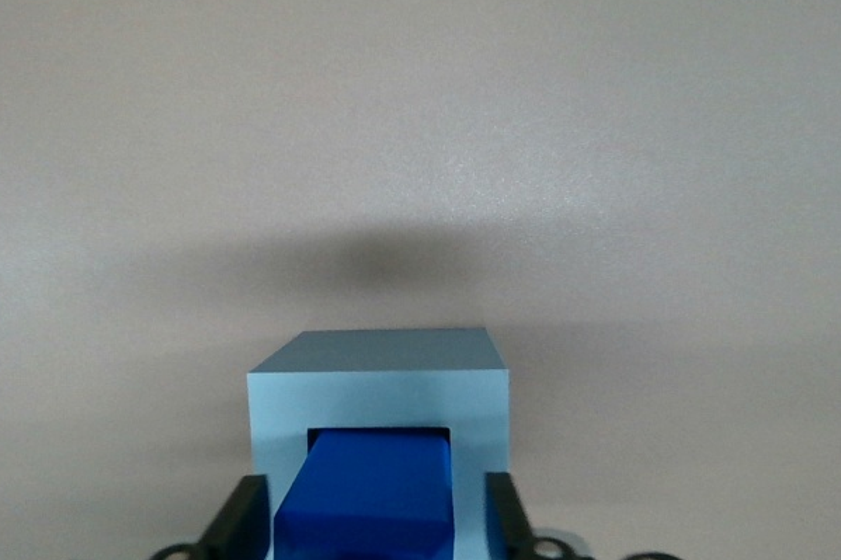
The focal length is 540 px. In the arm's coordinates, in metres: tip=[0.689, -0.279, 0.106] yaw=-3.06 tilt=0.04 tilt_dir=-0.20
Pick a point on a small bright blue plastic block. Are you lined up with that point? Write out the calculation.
Small bright blue plastic block: pixel (362, 520)
Going straight down, the gripper lands at: (380, 482)
Error right in the picture ~ -0.002 m
Error up in the picture ~ -0.001 m
Picture right, in the arm's axes = (cos(yaw), sin(yaw)) = (cos(-3.06), sin(-3.06)) = (-0.997, -0.082)
Picture up, in the arm's axes = (-sin(yaw), cos(yaw)) = (0.082, -0.997)
Move = error right * picture right + error up * picture up = -0.002 * (-0.997, -0.082) + (-0.001) * (0.082, -0.997) = (0.002, 0.001) m
Goal = tip + move = (0.689, -0.279) + (0.002, 0.001) = (0.691, -0.278) m
Distance to move = sqrt(0.002**2 + 0.001**2) = 0.002 m
Lined up (within 0.02 m)? 0.002 < 0.02, so yes
